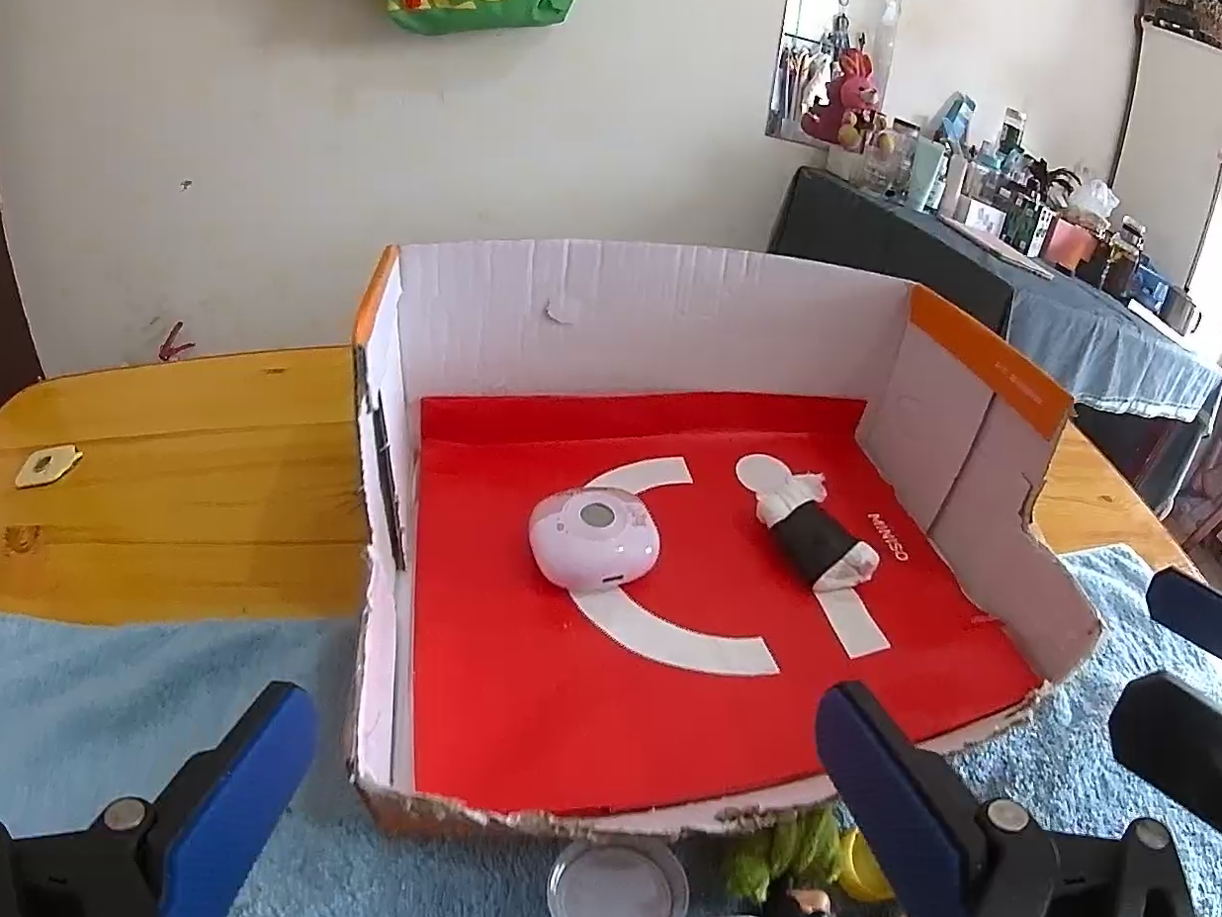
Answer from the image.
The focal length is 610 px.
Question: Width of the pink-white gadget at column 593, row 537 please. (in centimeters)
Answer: about 5.0 cm

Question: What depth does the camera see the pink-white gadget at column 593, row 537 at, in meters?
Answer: about 0.236 m

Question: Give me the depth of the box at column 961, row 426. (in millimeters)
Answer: about 261 mm

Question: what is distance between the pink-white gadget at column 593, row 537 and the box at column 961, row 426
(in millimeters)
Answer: about 200 mm

